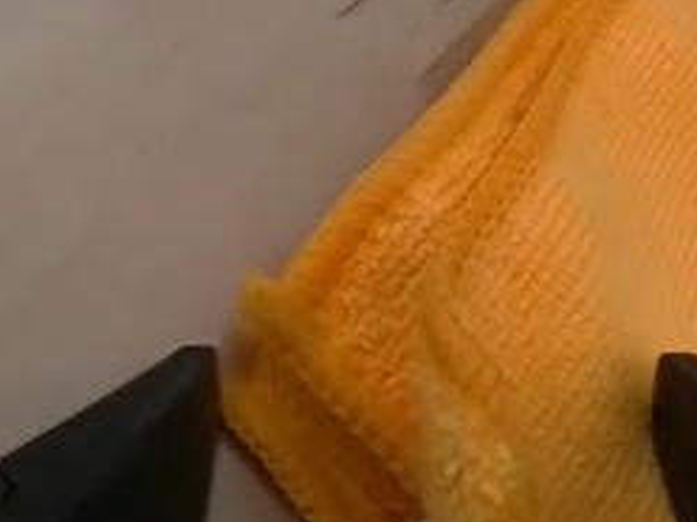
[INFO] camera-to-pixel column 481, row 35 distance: 14 cm.
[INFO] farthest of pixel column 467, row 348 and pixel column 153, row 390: Pixel column 467, row 348.
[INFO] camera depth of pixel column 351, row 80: 12 cm.
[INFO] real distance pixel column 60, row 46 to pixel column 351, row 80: 4 cm.
